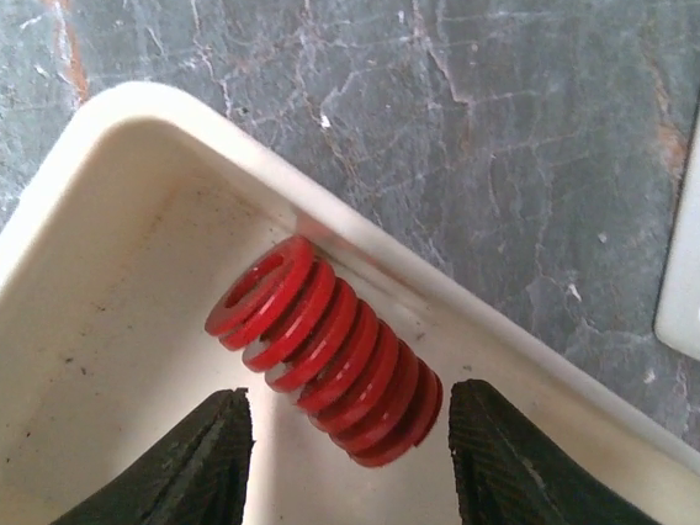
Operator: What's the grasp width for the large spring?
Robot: about 2.5 cm
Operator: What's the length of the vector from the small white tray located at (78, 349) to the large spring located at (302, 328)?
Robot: about 6.1 cm
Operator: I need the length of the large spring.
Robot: about 5.4 cm
